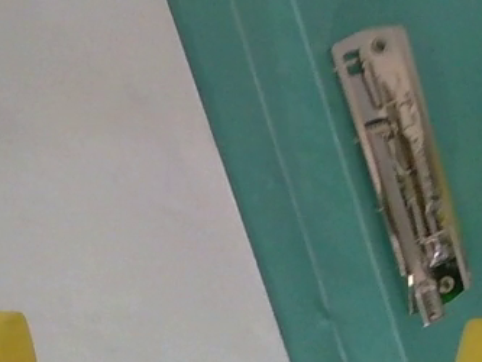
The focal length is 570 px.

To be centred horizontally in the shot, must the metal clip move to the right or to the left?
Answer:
left
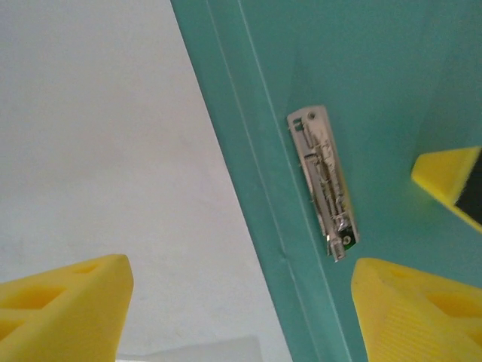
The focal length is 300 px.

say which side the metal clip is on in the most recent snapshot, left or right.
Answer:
right
